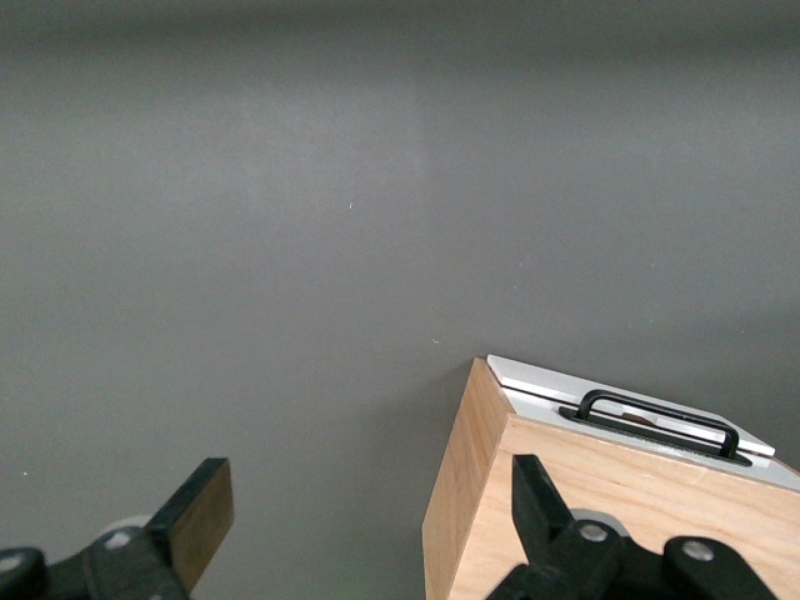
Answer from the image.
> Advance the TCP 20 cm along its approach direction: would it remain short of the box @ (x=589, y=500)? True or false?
true
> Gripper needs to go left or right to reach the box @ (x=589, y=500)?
right
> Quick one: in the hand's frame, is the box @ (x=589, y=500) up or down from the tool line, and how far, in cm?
Move 14.0 cm down.
